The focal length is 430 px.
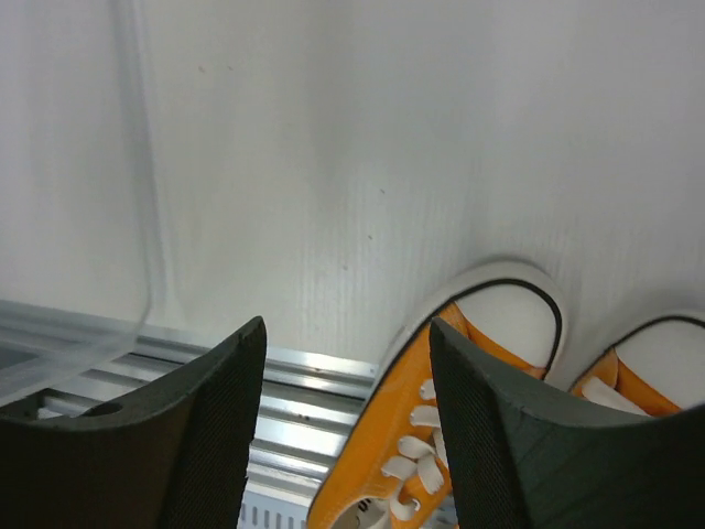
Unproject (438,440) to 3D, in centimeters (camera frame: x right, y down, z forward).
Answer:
(5.0, 9.9, 24.4)

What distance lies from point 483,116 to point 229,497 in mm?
254

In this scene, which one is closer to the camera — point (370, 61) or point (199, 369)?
point (199, 369)

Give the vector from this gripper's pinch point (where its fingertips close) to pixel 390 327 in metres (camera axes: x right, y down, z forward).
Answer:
(0.031, 0.024, 0.161)

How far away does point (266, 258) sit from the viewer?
32.9 centimetres

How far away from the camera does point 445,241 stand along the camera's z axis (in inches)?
11.43

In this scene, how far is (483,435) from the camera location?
8.7cm

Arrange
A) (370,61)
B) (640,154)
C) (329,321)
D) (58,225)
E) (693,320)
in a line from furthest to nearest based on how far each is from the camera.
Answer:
(58,225), (329,321), (370,61), (640,154), (693,320)

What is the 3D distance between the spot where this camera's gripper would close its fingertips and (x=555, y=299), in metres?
0.156

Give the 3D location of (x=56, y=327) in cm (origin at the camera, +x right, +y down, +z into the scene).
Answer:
(-27.6, 5.9, 40.1)

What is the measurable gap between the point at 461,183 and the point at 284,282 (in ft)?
0.482

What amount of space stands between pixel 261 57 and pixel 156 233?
162 mm

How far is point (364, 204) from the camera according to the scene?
11.90 inches

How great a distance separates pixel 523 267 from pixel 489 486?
214 millimetres

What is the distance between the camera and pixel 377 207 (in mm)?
300

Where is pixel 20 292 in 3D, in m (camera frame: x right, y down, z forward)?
(-0.316, 0.026, 0.408)

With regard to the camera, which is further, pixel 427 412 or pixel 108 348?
pixel 108 348

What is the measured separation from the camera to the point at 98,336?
38.8 cm

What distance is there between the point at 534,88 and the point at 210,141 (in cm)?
23.0

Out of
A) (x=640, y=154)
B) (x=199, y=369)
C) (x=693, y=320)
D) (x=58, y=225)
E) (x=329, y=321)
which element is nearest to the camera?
(x=199, y=369)

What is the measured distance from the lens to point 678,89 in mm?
242

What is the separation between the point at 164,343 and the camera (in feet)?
1.208

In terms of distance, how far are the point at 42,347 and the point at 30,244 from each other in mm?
100

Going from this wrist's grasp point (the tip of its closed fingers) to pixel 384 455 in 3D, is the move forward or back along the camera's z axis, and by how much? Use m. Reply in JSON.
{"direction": "forward", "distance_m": 0.112}

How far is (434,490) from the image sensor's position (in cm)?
23.9

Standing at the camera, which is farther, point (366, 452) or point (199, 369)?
point (366, 452)

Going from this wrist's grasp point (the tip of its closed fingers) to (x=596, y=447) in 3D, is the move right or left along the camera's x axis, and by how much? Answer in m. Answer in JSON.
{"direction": "right", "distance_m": 0.029}
